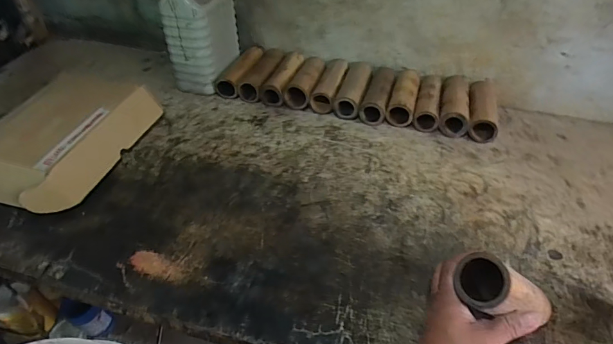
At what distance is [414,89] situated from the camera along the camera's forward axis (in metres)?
0.85

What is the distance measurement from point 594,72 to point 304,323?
2.576 feet

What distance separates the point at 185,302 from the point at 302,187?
27.0cm

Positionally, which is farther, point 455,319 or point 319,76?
point 319,76

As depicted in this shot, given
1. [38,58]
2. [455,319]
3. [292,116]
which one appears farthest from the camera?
[38,58]

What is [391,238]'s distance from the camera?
0.61 m

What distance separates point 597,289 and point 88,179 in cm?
81.7

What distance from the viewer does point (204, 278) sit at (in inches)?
22.22

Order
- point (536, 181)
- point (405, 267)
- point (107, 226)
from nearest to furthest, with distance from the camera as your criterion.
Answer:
point (405, 267), point (107, 226), point (536, 181)

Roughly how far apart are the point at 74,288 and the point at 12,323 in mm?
643

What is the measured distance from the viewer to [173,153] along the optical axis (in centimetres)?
77.2

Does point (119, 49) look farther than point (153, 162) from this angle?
Yes

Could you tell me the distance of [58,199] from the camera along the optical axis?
2.113 ft

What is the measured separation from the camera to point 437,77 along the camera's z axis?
0.91 metres

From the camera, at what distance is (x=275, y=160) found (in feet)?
2.46

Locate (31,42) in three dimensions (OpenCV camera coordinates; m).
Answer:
(-0.771, -0.364, 1.096)

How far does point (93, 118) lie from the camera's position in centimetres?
69.8

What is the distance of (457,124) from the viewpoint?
2.554 ft

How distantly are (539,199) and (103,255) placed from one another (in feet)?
2.35

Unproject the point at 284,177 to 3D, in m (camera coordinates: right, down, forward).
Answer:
(-0.039, 0.010, 0.714)

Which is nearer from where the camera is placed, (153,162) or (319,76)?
(153,162)

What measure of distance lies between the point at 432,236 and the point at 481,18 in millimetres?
486

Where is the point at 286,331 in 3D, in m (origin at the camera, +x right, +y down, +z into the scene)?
(-0.025, 0.207, 0.506)
